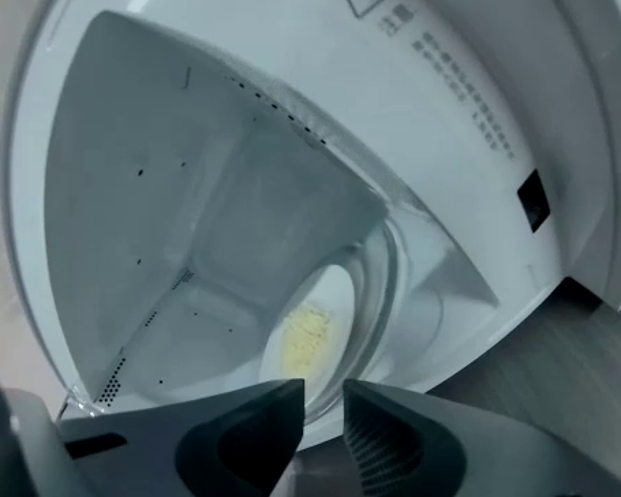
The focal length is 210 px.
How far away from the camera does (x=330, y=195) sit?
29.4 centimetres

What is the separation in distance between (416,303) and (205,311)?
1.084 ft

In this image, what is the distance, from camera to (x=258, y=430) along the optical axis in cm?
6.1

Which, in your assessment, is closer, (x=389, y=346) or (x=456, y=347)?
(x=456, y=347)

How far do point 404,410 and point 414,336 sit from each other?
5.4 centimetres

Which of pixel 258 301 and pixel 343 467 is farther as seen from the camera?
pixel 258 301

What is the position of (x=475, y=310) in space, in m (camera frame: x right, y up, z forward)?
(0.080, -0.028, 0.080)

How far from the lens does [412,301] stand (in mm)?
118

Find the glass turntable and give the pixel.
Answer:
(391, 268)

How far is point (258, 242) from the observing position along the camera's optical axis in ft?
1.063

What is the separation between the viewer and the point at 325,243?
325 mm

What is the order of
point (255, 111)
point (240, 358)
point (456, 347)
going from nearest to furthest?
point (456, 347)
point (255, 111)
point (240, 358)

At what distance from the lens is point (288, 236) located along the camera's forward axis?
1.052 feet

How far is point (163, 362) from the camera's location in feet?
0.695

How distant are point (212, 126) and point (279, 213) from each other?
153 millimetres

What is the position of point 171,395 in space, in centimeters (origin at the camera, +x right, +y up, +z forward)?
(-17.3, -17.0, 18.6)

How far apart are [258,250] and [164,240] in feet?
0.458

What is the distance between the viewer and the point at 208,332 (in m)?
0.300
